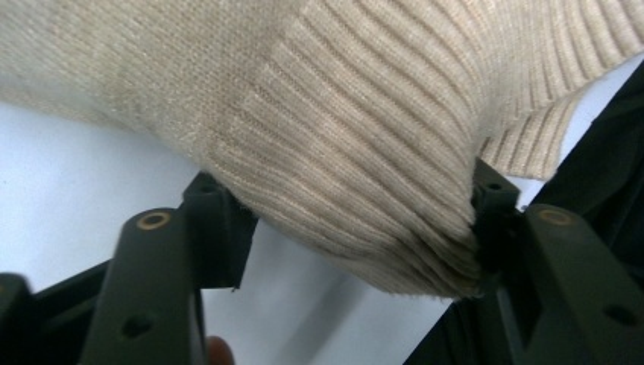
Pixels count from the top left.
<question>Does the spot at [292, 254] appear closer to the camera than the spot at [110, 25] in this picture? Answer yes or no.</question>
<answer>no</answer>
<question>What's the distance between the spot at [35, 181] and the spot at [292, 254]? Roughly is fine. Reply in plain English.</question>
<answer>It's about 3 in.</answer>
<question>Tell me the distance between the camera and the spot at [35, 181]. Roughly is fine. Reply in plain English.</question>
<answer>Looks like 4 in.</answer>
